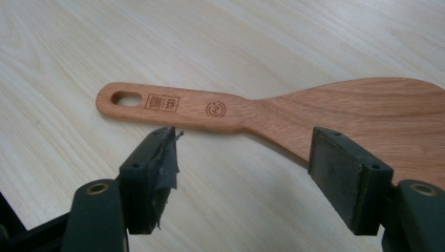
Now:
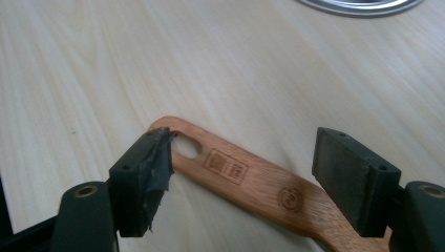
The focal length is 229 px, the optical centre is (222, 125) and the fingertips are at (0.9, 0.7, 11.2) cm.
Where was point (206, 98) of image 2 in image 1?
[138, 64]
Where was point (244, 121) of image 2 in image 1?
[172, 71]
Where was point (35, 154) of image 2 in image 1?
[10, 147]
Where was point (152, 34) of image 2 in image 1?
[83, 31]
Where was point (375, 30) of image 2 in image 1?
out of view
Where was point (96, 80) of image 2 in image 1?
[45, 79]
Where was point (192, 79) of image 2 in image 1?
[124, 54]
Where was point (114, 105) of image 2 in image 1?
[66, 92]
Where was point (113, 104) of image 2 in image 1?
[65, 91]
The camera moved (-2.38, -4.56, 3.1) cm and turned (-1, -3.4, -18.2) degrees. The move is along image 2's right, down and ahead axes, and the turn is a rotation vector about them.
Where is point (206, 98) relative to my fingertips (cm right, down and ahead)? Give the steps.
Match in image 1: (138, 64)
Lens distortion: small
With the camera's turn undone = (138, 64) rotated by (1, 3.4, 18.2) degrees = (176, 40)
Disparity in y = 40 - 98 = -58 px
Pixels from centre = 40 - 125 = -85 px
Depth = (focal length * move down - pixels from centre * move ahead) / disparity = (229 * (-4.56) - (-85) * 3.1) / (-58) = (-1044.24 - (-263.5)) / (-58) = -780.74 / (-58) = 13.5 cm
Right of the camera = (x - centre x) * depth / focal length = (206 - 222) * 13.5 / 229 = -0.9 cm
Down from the camera = (y - centre y) * depth / focal length = (98 - 125) * 13.5 / 229 = -1.6 cm
Offset = (right, down, depth) - fingertips = (-0.9, -1.6, 13.5) - (0.9, 0.7, 11.2) = (-1.8, -2.3, 2.3) cm
Would the fingertips close on that exact spot? no
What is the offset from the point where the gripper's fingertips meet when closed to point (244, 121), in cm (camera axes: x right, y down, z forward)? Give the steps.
Match in image 1: (172, 71)
Lens distortion: small
With the camera's turn undone = (172, 71) rotated by (1, 3.4, 18.2) degrees = (205, 57)
Disparity in y = 57 - 121 = -64 px
Pixels from centre = 57 - 125 = -68 px
Depth = (focal length * move down - pixels from centre * move ahead) / disparity = (229 * (-4.56) - (-68) * 3.1) / (-64) = (-1044.24 - (-210.8)) / (-64) = -833.44 / (-64) = 13.0 cm
Right of the camera = (x - centre x) * depth / focal length = (244 - 222) * 13.0 / 229 = 1.2 cm
Down from the camera = (y - centre y) * depth / focal length = (121 - 125) * 13.0 / 229 = -0.2 cm
Offset = (right, down, depth) - fingertips = (1.2, -0.2, 13.0) - (0.9, 0.7, 11.2) = (0.3, -0.9, 1.8) cm
Would the fingertips close on that exact spot? no
